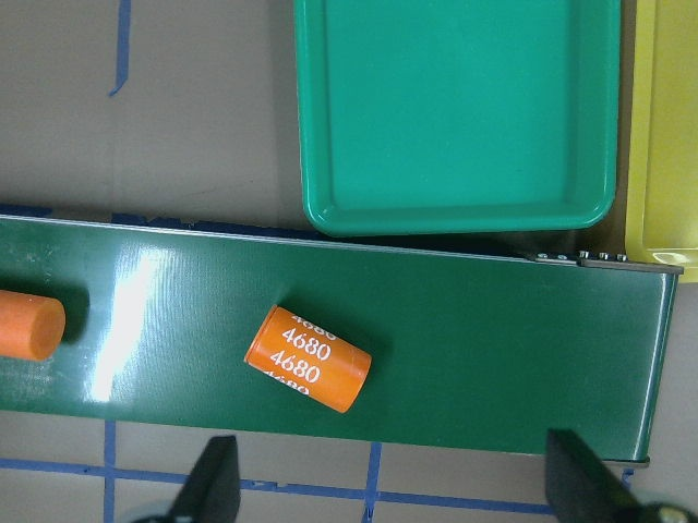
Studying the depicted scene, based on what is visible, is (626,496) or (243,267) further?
(243,267)

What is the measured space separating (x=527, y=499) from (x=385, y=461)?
0.455ft

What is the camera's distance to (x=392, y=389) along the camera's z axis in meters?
0.390

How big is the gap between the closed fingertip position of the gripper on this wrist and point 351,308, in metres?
0.222

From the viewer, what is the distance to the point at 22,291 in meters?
0.381

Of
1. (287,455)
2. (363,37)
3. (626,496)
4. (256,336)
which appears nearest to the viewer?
(626,496)

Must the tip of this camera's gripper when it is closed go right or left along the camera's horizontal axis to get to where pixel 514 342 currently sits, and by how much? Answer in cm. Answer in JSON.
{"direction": "right", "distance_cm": 11.1}

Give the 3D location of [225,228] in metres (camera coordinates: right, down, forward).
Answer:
(-0.107, -0.028, 0.432)

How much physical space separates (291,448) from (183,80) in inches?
13.33

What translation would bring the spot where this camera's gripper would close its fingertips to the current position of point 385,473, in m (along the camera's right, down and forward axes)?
(0.020, 0.139, 0.311)

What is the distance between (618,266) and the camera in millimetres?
373

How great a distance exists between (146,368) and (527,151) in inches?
13.88

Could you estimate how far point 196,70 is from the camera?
422 millimetres

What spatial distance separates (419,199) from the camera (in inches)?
16.96

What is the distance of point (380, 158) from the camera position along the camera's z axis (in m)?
0.426

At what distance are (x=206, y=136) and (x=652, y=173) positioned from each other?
14.79 inches

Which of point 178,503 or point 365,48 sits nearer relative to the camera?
point 178,503

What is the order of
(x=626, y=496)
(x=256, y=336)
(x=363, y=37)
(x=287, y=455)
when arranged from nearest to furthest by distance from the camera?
1. (x=626, y=496)
2. (x=256, y=336)
3. (x=363, y=37)
4. (x=287, y=455)

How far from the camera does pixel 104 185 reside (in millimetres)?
436

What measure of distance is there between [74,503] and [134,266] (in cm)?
27.0

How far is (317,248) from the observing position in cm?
37.3

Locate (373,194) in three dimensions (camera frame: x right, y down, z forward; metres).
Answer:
(0.019, -0.057, 0.430)

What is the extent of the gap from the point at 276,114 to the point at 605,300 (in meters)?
0.299

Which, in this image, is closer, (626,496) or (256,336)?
(626,496)

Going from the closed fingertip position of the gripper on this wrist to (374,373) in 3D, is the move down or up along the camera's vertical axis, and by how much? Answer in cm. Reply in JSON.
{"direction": "down", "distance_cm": 2.8}

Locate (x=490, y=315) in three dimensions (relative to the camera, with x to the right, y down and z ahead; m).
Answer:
(0.104, 0.040, 0.380)

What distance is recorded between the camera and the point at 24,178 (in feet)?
1.431
